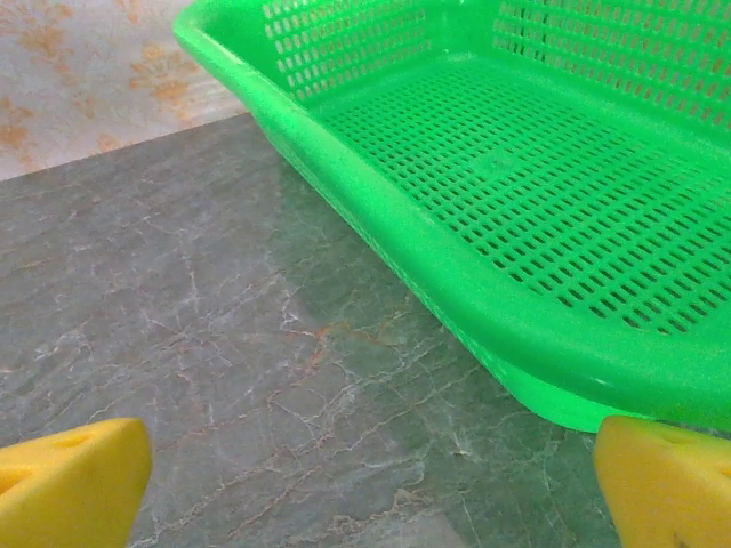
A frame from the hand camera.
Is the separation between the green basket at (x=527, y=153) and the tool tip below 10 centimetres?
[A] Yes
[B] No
B
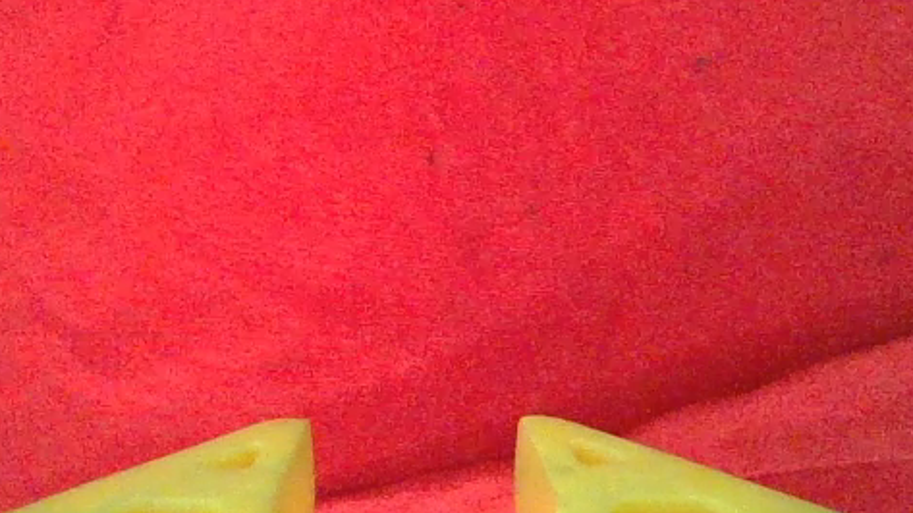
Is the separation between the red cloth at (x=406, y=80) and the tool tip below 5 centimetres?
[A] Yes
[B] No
B
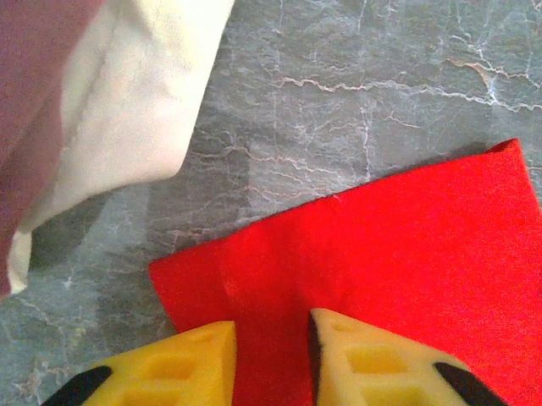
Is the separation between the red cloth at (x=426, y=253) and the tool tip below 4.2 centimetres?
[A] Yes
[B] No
B
